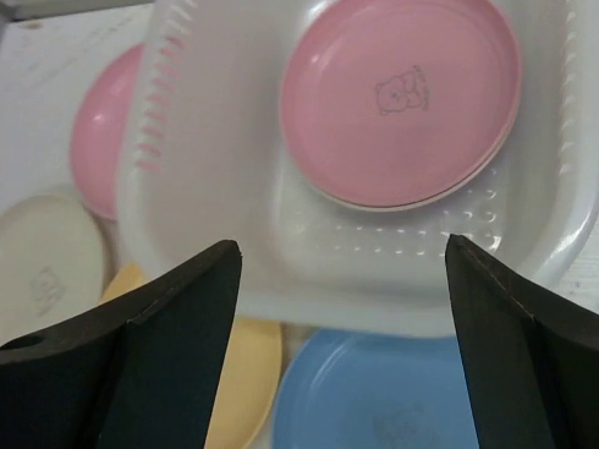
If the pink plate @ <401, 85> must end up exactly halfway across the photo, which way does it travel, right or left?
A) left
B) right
A)
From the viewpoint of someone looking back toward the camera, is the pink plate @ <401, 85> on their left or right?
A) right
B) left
B)
